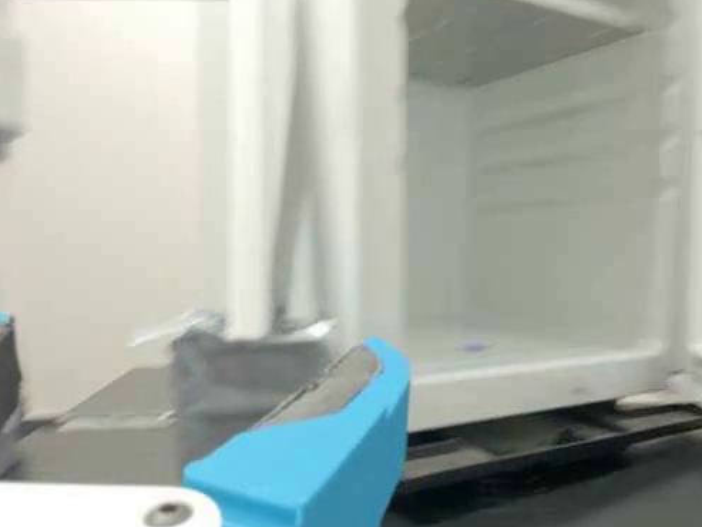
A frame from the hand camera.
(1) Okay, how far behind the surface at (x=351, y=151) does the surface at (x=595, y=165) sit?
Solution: The depth offset of the surface at (x=595, y=165) relative to the surface at (x=351, y=151) is 18.4 cm.
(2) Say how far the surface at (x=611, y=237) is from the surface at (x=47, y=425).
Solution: Measured point to point, the surface at (x=611, y=237) and the surface at (x=47, y=425) are 53.3 cm apart.
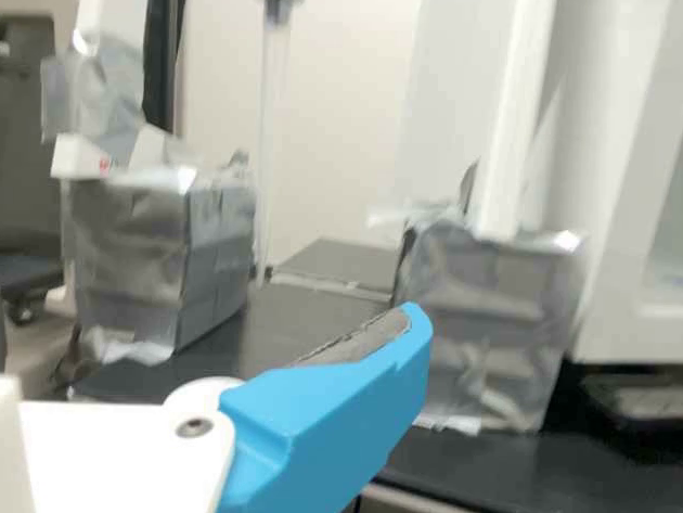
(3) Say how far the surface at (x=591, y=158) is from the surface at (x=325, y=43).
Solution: Measured point to point, the surface at (x=591, y=158) and the surface at (x=325, y=43) are 85.0 cm apart.
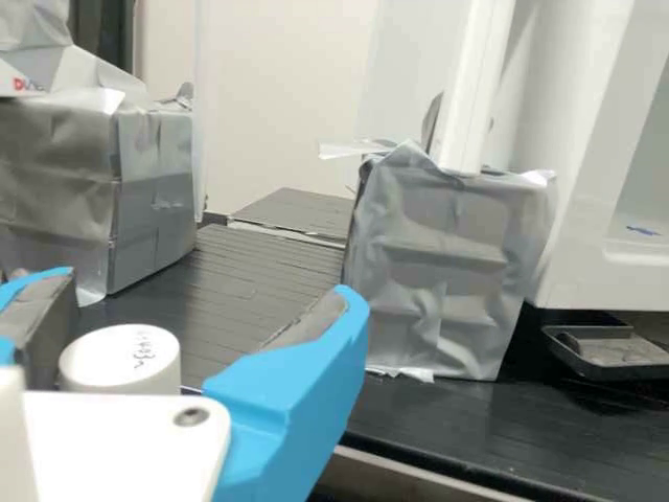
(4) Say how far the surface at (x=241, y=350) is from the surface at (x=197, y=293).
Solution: Measured point to point, the surface at (x=241, y=350) and the surface at (x=197, y=293) are 8.0 cm apart.
